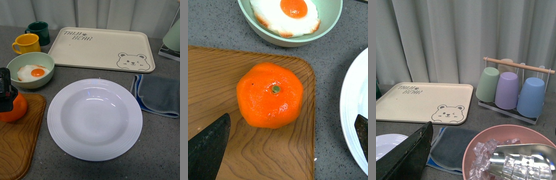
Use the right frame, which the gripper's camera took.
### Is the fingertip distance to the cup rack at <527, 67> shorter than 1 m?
yes

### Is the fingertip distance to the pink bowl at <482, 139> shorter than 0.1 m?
no

